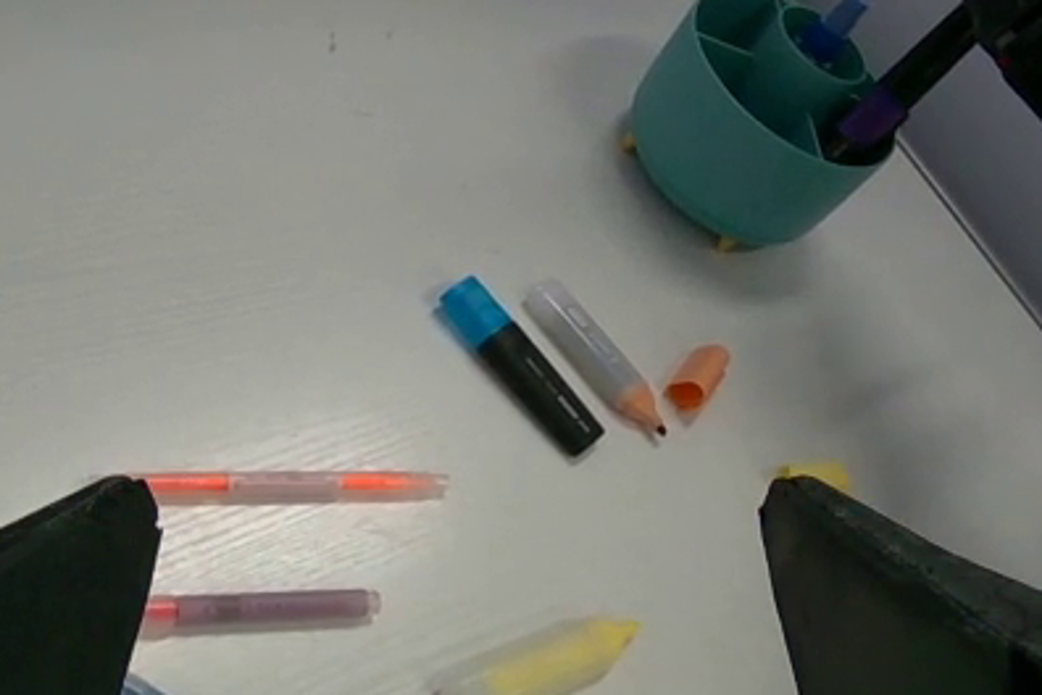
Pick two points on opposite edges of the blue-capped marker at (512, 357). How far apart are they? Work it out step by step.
Real size ≈ 10.4 cm
Edges: (451, 288), (590, 445)
Size in pixels = √((590 − 451)² + (445 − 288)²) = 210 px
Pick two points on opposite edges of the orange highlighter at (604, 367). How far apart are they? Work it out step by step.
Real size ≈ 10.1 cm
Edges: (536, 288), (662, 433)
Size in pixels = √((662 − 536)² + (433 − 288)²) = 192 px
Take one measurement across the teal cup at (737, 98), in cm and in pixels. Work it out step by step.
Real size ≈ 13.7 cm
Edges: (675, 35), (840, 201)
Size in pixels = √((840 − 675)² + (201 − 35)²) = 234 px
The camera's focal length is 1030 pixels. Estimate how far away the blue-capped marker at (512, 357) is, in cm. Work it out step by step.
Distance from the camera = focal length × real size / size in pixels = 1030 × 10.4 / 210 = 51.0 cm
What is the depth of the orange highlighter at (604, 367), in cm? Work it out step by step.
Distance from the camera = focal length × real size / size in pixels = 1030 × 10.1 / 192 = 54.2 cm
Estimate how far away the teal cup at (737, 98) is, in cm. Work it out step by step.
Distance from the camera = focal length × real size / size in pixels = 1030 × 13.7 / 234 = 60.3 cm
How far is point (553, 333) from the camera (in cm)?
54.8
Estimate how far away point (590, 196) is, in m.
0.620
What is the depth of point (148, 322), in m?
0.444
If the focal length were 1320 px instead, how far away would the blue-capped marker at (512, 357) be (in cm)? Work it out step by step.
Distance from the camera = focal length × real size / size in pixels = 1320 × 10.4 / 210 = 65.4 cm
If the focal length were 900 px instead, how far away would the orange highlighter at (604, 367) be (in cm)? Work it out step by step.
Distance from the camera = focal length × real size / size in pixels = 900 × 10.1 / 192 = 47.3 cm
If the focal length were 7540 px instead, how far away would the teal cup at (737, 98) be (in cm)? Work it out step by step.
Distance from the camera = focal length × real size / size in pixels = 7540 × 13.7 / 234 = 441.4 cm
